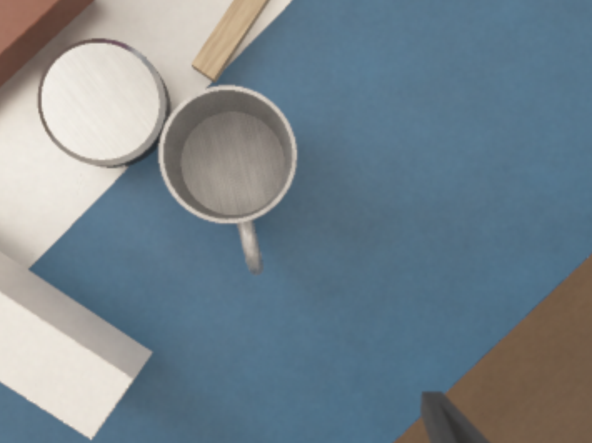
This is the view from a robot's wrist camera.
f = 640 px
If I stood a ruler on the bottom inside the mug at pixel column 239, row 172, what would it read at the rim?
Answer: 8.7cm
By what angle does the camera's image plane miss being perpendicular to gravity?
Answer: 4 deg
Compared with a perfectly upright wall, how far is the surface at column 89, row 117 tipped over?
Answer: 90 deg
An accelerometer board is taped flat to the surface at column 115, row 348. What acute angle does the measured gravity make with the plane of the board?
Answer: 0 deg
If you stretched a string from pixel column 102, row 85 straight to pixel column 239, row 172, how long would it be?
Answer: 11.0cm
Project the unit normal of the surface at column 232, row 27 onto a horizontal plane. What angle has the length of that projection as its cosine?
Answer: 89 deg
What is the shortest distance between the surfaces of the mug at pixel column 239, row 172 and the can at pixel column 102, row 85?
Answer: 1.2cm
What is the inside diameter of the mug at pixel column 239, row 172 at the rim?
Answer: 7.7cm
